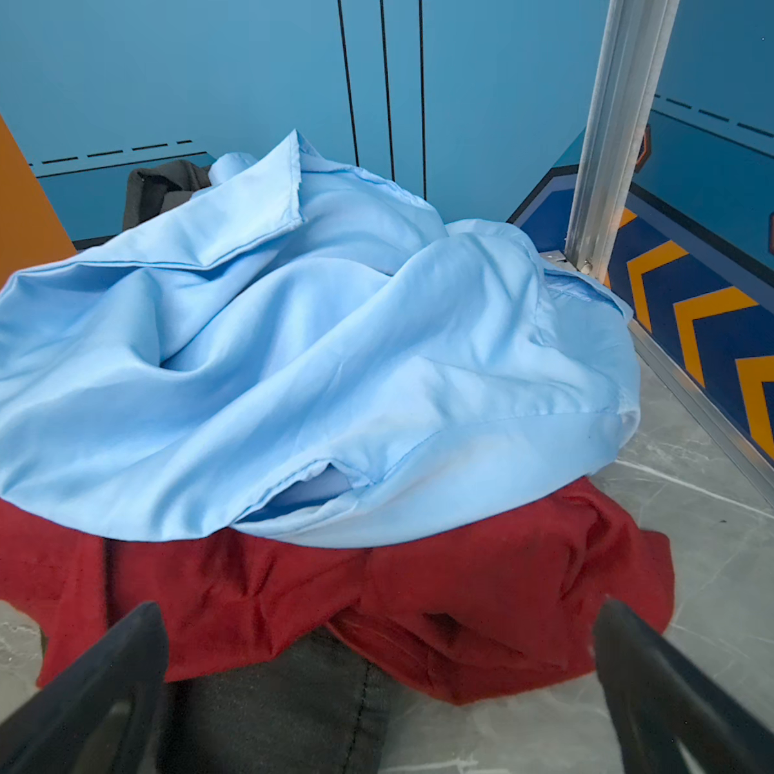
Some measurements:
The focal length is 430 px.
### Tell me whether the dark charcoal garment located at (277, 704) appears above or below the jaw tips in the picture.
The dark charcoal garment located at (277, 704) appears below the jaw tips in the picture.

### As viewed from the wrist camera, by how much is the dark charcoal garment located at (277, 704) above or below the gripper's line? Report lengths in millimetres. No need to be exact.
Move 122 mm down.

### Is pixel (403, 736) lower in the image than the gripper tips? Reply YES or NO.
YES.

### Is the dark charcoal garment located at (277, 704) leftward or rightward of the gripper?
Left, judging by the image.

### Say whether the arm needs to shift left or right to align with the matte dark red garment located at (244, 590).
Hmm, left.

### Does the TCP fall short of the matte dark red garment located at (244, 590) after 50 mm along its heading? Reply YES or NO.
YES.

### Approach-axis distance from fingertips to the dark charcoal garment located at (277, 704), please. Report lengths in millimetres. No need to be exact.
Approx. 50 mm.

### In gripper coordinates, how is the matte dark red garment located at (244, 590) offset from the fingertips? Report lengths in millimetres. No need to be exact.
Shift 64 mm left, 95 mm down and 84 mm forward.

